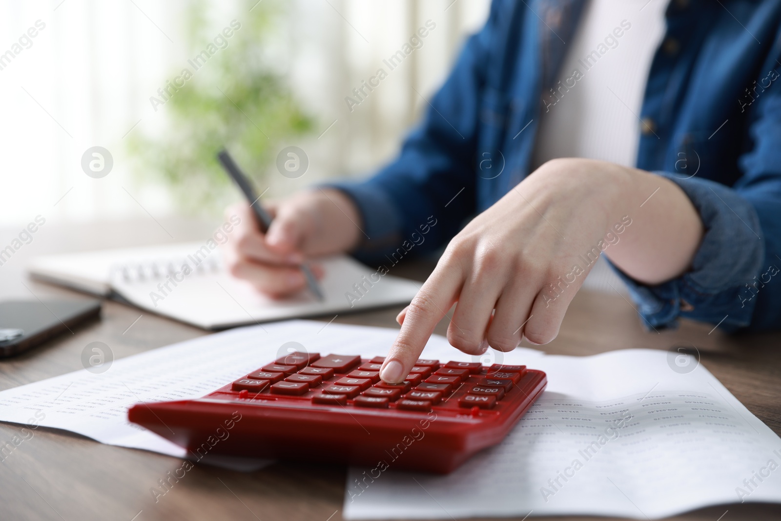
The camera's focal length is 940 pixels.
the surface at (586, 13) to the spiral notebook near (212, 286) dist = 455 mm.
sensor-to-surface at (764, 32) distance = 700 mm.
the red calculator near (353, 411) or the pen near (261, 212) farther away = The pen.
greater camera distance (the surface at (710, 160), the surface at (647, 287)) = The surface at (710, 160).
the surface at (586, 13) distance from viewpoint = 885 mm.
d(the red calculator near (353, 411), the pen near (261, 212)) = 359 mm.
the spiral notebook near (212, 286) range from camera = 671 mm.
